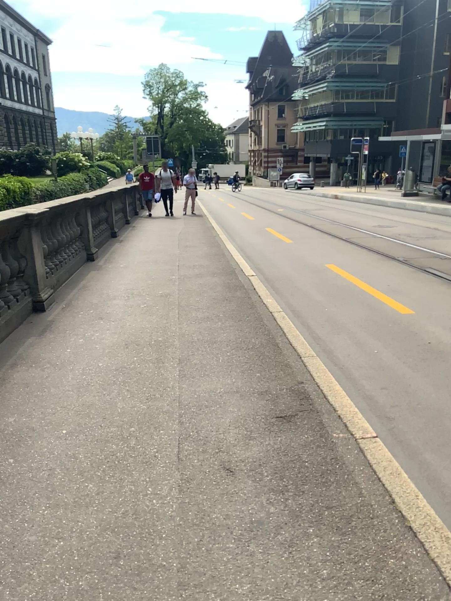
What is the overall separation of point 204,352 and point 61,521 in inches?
83.0

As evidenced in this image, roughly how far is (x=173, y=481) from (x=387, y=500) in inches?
39.7

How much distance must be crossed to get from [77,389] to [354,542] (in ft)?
6.83

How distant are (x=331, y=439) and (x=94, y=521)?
1348 mm

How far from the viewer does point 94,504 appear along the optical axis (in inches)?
88.5

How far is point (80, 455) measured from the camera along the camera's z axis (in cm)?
263

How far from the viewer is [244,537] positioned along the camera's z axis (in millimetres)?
2053

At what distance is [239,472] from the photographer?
250 centimetres

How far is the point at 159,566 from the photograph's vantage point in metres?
1.91

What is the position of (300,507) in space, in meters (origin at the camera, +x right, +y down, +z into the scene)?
(0.34, 0.96, 2.24)

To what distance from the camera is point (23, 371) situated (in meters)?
3.69

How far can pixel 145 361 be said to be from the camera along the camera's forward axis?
12.8ft

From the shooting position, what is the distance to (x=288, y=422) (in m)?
3.00

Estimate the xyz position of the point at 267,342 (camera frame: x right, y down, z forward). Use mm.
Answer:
(380, 429, 4371)

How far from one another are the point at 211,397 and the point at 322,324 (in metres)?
2.01

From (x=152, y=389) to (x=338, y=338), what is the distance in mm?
2021

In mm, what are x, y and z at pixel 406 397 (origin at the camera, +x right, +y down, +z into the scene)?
(1277, 723, 3496)

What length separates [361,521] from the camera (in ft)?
7.06
